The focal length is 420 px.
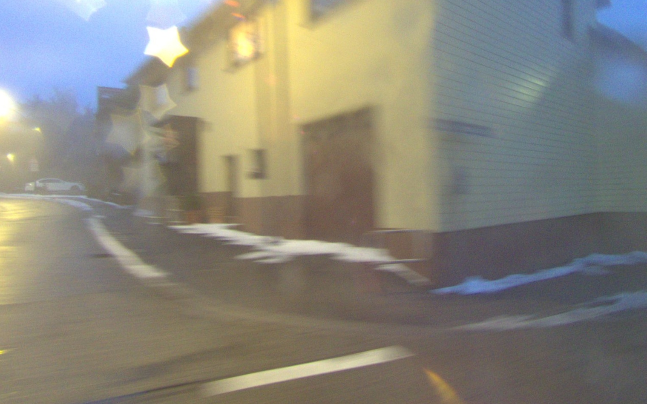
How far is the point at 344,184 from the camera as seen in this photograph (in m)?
8.19

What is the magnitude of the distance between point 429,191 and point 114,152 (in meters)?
22.9

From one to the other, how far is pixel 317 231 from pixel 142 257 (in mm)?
3387

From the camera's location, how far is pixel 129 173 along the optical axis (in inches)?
847

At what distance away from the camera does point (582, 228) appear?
10.2 meters

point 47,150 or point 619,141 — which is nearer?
point 619,141

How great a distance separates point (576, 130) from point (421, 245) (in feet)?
21.1

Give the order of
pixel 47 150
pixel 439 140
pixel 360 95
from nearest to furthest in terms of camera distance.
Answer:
pixel 439 140 → pixel 360 95 → pixel 47 150

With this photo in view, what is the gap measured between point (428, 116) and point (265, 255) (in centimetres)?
391

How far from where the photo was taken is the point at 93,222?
14134mm

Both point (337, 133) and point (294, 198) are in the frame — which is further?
point (294, 198)

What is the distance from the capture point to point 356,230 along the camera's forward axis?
780 centimetres

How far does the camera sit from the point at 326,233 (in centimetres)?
855

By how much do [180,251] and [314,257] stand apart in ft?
9.65

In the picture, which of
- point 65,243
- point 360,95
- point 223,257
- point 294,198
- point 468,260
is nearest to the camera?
point 468,260

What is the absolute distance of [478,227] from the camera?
281 inches

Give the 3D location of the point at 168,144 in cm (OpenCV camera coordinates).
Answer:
(-456, -162, 1243)

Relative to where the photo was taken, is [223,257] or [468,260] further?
[223,257]

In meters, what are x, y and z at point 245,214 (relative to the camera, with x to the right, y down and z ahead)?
(-1.98, 0.30, 10.77)

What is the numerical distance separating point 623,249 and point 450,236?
682 centimetres

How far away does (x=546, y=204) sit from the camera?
882 centimetres

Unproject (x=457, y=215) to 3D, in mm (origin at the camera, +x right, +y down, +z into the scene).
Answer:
(2088, 201, 6478)

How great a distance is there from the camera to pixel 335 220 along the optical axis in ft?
27.4
